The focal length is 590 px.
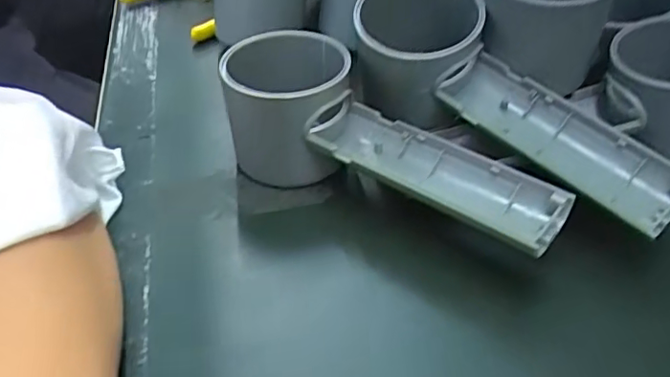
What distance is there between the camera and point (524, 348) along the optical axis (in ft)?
0.85

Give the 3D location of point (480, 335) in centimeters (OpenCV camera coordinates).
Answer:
(6.5, 6.6, 26.2)

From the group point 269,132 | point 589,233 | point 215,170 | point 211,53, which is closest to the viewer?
point 589,233

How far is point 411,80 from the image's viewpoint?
9.92 inches

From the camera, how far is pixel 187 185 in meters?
0.27

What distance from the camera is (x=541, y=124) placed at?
253 mm

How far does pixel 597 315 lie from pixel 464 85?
0.11 metres

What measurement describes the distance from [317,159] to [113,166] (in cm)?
9.1

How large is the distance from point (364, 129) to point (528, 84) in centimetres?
7.5

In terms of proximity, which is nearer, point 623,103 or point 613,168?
point 613,168

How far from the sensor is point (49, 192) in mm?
195

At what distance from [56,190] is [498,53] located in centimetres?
18.8

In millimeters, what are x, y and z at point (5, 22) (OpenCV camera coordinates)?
(-407, -205, 723)

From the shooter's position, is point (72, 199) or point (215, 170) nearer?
point (72, 199)

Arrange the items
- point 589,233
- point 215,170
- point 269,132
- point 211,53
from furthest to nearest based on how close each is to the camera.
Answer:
point 211,53
point 215,170
point 269,132
point 589,233

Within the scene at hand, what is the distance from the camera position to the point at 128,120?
0.31 meters

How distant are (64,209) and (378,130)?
13.0 centimetres

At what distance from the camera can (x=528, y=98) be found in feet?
0.84

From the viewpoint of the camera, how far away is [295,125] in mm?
249

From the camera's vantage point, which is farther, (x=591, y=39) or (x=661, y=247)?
(x=591, y=39)

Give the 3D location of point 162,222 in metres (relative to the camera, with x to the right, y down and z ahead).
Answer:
(-0.075, 0.015, 0.254)

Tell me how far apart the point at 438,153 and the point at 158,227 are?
12.3 centimetres

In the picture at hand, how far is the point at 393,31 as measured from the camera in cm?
28.1
